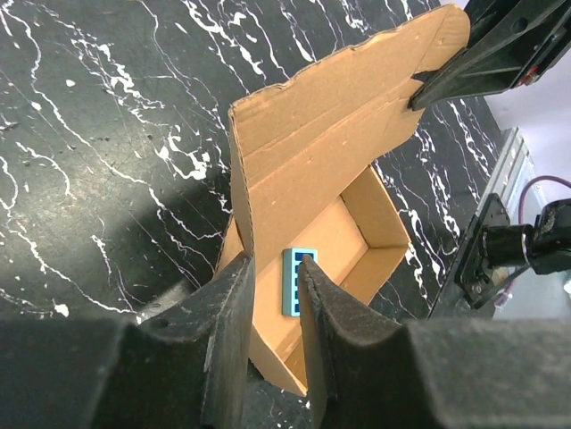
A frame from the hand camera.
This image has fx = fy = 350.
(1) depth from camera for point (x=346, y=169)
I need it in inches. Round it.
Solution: around 10 inches
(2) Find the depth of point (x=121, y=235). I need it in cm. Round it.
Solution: around 24 centimeters
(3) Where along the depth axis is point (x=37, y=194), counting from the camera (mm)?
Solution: around 212 millimeters
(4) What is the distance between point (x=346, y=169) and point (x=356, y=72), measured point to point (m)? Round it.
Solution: around 0.09 meters
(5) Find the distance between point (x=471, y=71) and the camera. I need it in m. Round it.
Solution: around 0.25 meters
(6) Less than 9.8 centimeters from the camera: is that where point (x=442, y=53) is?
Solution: no
